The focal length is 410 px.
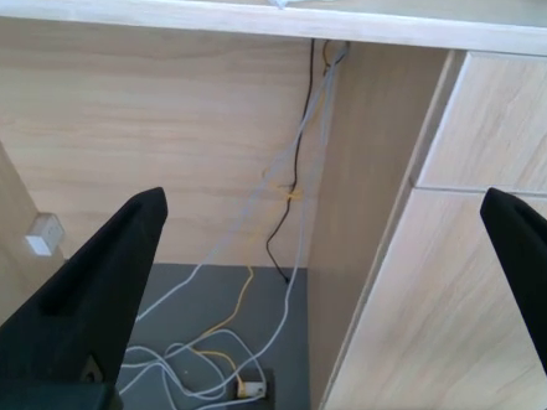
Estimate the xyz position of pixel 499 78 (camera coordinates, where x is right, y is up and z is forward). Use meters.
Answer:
(0.154, 0.086, 0.277)

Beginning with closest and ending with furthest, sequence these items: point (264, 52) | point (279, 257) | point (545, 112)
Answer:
1. point (545, 112)
2. point (264, 52)
3. point (279, 257)

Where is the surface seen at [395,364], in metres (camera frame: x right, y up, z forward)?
(0.193, -0.252, 0.634)

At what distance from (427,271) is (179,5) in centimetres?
35.3

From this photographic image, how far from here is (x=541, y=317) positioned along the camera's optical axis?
3.85 inches

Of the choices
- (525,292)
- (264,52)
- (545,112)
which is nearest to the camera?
(525,292)

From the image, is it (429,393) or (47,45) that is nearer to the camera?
(429,393)

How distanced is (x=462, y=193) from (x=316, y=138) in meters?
0.609

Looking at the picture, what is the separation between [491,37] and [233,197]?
89.4cm

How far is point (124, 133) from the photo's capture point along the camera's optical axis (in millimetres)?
990

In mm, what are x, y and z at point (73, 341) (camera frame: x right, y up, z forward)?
(-37, -26, 81)

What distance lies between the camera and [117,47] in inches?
33.40

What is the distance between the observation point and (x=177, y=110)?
0.938 metres

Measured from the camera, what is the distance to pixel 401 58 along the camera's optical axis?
41.3 centimetres

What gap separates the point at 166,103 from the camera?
0.928m

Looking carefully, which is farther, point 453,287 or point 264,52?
point 264,52

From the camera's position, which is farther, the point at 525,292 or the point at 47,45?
the point at 47,45

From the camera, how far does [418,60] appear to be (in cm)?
35.3

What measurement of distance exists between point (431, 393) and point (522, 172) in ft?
1.760

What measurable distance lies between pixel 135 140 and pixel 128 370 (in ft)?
1.985

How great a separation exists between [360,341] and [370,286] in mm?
135

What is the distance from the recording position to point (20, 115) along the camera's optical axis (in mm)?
973

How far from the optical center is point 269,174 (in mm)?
1044
